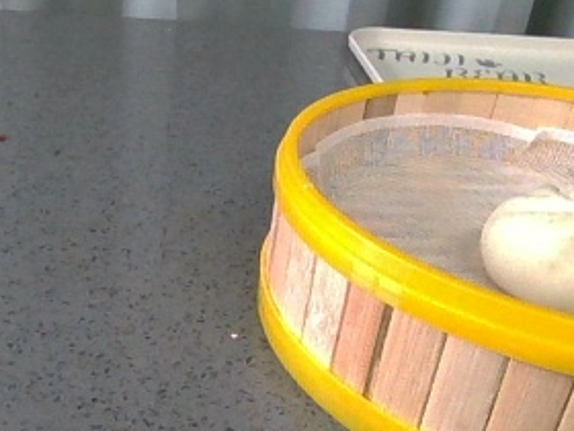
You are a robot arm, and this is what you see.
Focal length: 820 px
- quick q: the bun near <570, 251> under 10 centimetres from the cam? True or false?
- false
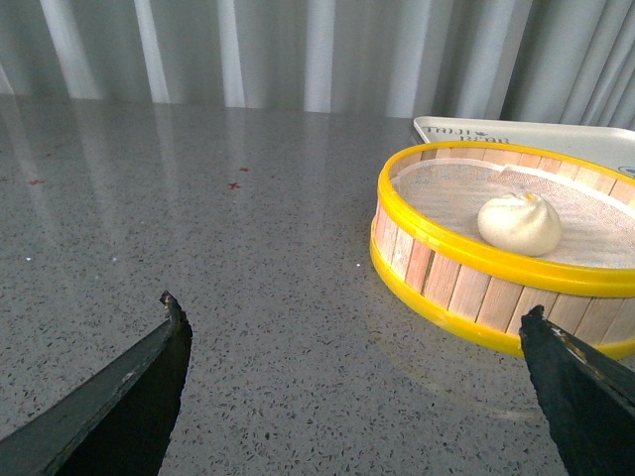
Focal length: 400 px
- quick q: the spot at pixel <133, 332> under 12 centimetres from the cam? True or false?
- false
